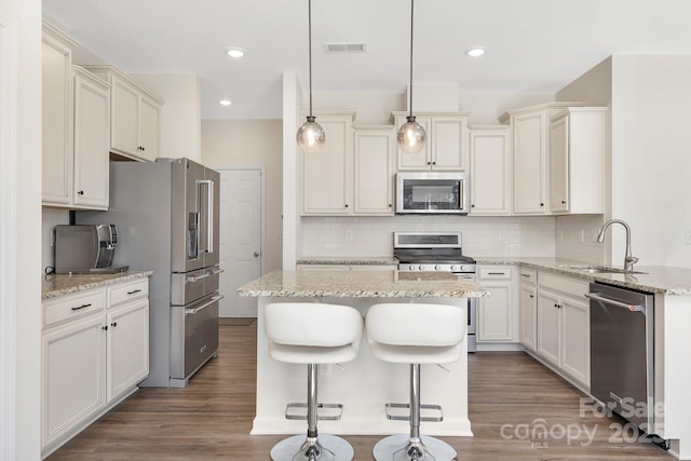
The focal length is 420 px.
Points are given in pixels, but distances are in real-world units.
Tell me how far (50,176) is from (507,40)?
3376mm

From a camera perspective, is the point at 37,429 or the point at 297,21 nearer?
the point at 37,429

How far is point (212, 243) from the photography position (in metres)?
3.73

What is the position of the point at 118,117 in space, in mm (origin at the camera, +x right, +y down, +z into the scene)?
(-1759, -878, 3270)

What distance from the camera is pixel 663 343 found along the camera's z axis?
2.20m

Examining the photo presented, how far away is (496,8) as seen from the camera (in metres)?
2.86

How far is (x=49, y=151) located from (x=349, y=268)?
2.52m

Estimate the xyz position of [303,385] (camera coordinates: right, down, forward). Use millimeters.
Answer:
(-246, 920, 2500)

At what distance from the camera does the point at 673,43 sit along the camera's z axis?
3352 millimetres

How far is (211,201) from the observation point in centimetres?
371

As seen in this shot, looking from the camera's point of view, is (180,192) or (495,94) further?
(495,94)

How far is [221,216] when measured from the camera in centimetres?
559

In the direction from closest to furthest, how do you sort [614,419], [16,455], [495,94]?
[16,455]
[614,419]
[495,94]

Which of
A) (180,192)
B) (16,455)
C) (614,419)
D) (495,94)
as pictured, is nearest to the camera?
(16,455)

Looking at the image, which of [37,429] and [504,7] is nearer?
[37,429]

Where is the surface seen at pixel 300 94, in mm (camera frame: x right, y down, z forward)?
(-461, -1400, 4348)

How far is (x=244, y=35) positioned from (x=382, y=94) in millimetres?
1829

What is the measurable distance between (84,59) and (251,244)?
277cm

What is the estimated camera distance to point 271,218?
5.56m

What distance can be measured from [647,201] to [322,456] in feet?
10.8

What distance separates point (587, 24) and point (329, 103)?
2.48 m

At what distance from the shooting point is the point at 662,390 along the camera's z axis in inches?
87.3

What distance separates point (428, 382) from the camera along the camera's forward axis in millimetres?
2484
